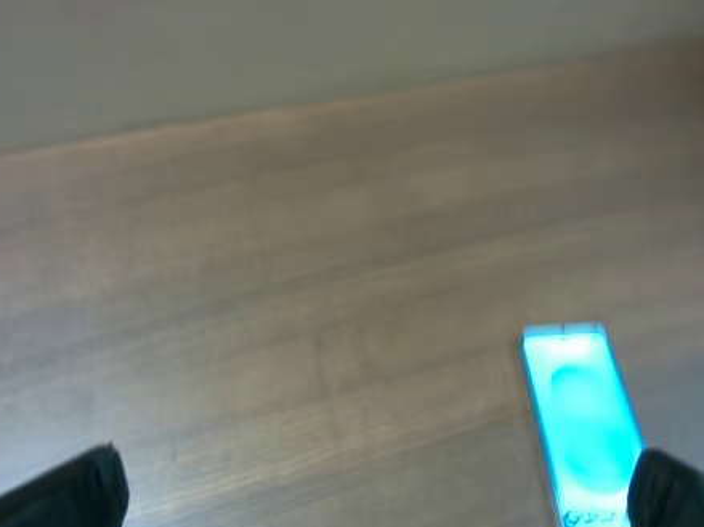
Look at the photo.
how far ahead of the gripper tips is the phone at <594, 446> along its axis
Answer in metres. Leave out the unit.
0.206
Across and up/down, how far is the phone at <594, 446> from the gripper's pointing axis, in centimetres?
14.6 to the right, 18.5 down
